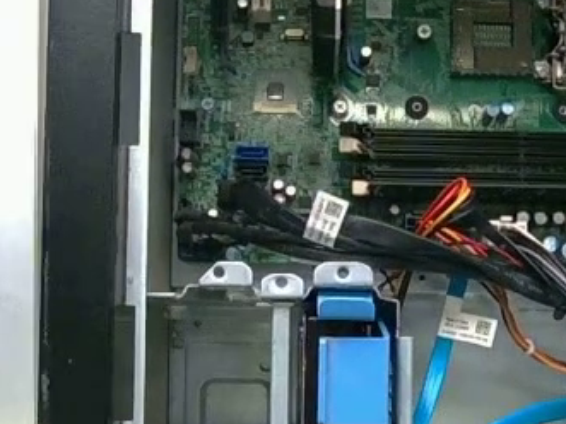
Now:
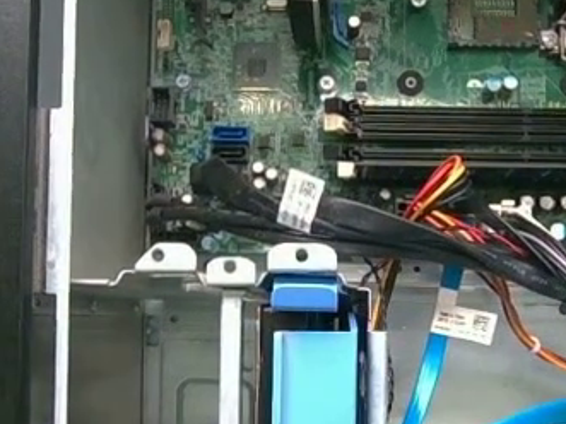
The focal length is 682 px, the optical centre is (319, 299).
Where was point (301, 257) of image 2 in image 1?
[343, 273]
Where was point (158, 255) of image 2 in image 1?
[218, 272]
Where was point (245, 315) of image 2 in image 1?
[292, 324]
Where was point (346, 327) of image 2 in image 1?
[378, 334]
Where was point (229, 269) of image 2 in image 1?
[281, 284]
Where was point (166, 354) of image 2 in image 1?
[190, 356]
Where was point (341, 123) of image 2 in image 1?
[355, 146]
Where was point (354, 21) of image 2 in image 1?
[367, 51]
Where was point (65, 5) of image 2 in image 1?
[142, 57]
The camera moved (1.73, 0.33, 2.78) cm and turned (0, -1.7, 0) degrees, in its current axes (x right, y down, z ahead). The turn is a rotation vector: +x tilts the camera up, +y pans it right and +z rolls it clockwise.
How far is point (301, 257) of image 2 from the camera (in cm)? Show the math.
Same point in image 1: (343, 273)
Lens distortion: small
Corrected for the turn = (343, 273) rotated by (0, 1.7, 0) degrees = (363, 273)
Disparity in x = 363 − 301 = 62 px
Pixels from centre = 363 − 319 = 44 px
Depth = (focal length × move right − pixels from centre × move ahead) / disparity = (682 × 1.73 − 44 × 2.78) / 62 = (1179.86 − 122.32) / 62 = 1057.54 / 62 = 17.1 cm
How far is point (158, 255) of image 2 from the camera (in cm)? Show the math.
Same point in image 1: (218, 272)
Lens distortion: small
Corrected for the turn = (218, 272) rotated by (0, 1.7, 0) degrees = (239, 272)
Disparity in x = 239 − 158 = 81 px
Pixels from centre = 239 − 319 = -80 px
Depth = (focal length × move right − pixels from centre × move ahead) / disparity = (682 × 1.73 − (-80) × 2.78) / 81 = (1179.86 − (-222.4)) / 81 = 1402.26 / 81 = 17.3 cm
